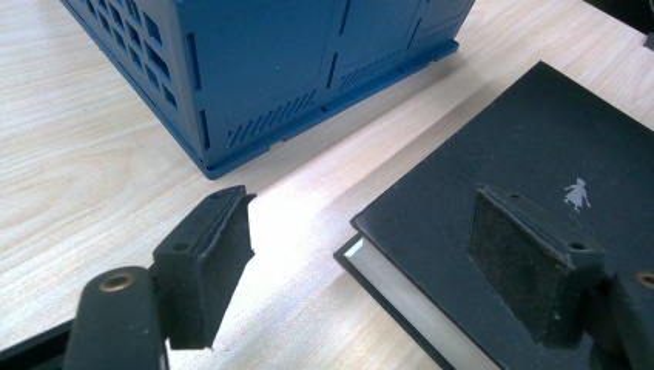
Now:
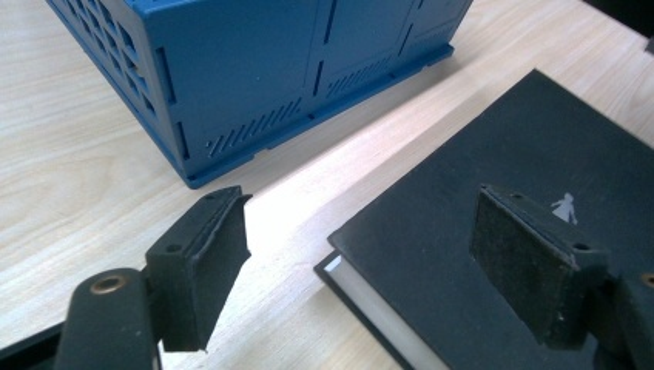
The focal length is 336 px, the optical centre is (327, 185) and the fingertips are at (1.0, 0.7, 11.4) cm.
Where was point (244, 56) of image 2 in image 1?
[266, 45]
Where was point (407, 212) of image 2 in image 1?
[426, 195]
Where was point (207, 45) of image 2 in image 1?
[233, 33]
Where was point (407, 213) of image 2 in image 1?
[426, 196]
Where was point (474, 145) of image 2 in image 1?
[486, 133]
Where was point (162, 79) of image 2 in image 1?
[190, 66]
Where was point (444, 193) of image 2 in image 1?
[461, 178]
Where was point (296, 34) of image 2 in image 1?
[314, 25]
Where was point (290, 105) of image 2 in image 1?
[305, 97]
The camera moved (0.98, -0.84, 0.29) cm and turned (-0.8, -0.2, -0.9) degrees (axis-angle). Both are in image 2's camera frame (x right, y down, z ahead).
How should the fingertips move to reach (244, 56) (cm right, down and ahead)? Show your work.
Same point in image 1: (266, 45)
Lens distortion: small
With the camera's turn undone = (266, 45) rotated by (0.8, 0.2, 0.9) degrees = (269, 39)
Parallax in x = 269 − 244 = 25 px
Pixels from centre = 269 − 327 = -58 px
Depth = (focal length × move right − pixels from centre × move ahead) ÷ parallax = (336 × 0.98 − (-58) × 0.29) ÷ 25 = (329.28 − (-16.82)) ÷ 25 = 346.1 ÷ 25 = 13.8 cm
Right of the camera = (x − centre x) × depth ÷ focal length = (244 − 327) × 13.8 ÷ 336 = -3.4 cm
Down from the camera = (y − centre y) × depth ÷ focal length = (56 − 185) × 13.8 ÷ 336 = -5.3 cm
Offset = (right, down, depth) − fingertips = (-3.4, -5.3, 13.8) − (1.0, 0.7, 11.4) = (-4.4, -6.0, 2.4) cm
Would closing now pinch that exact spot? no
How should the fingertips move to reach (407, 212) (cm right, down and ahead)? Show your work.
Same point in image 1: (426, 195)
Lens distortion: small
With the camera's turn undone = (426, 195) rotated by (0.8, 0.2, 0.9) degrees = (427, 192)
Parallax in x = 427 − 407 = 20 px
Pixels from centre = 427 − 327 = 100 px
Depth = (focal length × move right − pixels from centre × move ahead) ÷ parallax = (336 × 0.98 − 100 × 0.29) ÷ 20 = (329.28 − 29) ÷ 20 = 300.28 ÷ 20 = 15.0 cm
Right of the camera = (x − centre x) × depth ÷ focal length = (407 − 327) × 15.0 ÷ 336 = 3.6 cm
Down from the camera = (y − centre y) × depth ÷ focal length = (212 − 185) × 15.0 ÷ 336 = 1.2 cm
Offset = (right, down, depth) − fingertips = (3.6, 1.2, 15.0) − (1.0, 0.7, 11.4) = (2.6, 0.5, 3.6) cm
Would closing now pinch that exact spot? no
